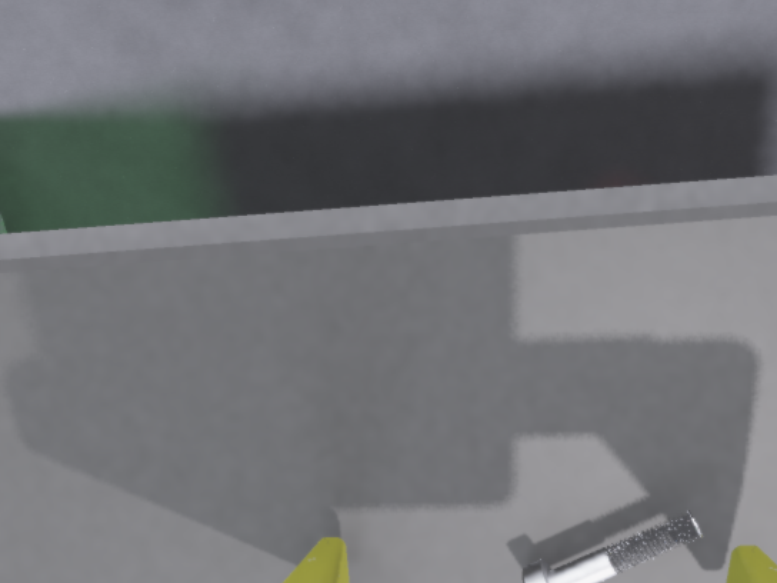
The gripper must shift which way to line up with the bolt, left or right?
To reach the bolt, the hand has to go right.
Please tell me how far I should go up or down in the end effector's frame to center on the bolt. (Unit: millimetres)
In the eye-in-hand camera, the up/down gap between the gripper's aim and the bolt is 4mm up.
do i go right to grab pixel (6, 253)? (Y/N)
N.
how far is pixel (702, 255) in front of gripper along the direction its pointing
(Unit: millimetres)
Pixel (702, 255) lies ahead of the gripper tips, along the gripper axis, by 9mm.
